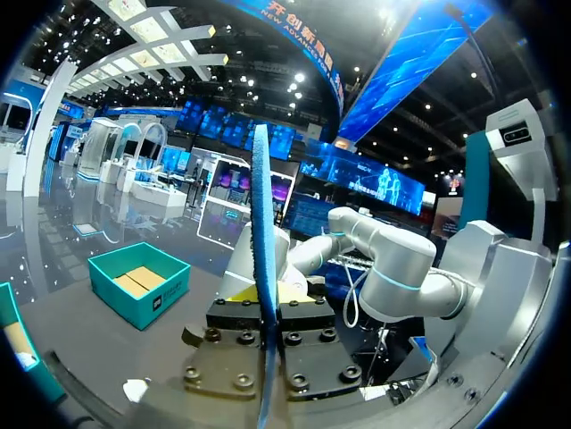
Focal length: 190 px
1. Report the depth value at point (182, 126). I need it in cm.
606.8cm.
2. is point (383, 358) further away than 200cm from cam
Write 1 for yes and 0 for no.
0
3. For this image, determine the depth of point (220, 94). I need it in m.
5.982m.
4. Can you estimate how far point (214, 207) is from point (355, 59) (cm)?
590.3cm.
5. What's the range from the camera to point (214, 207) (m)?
5.742m.
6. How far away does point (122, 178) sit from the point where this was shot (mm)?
4088mm.
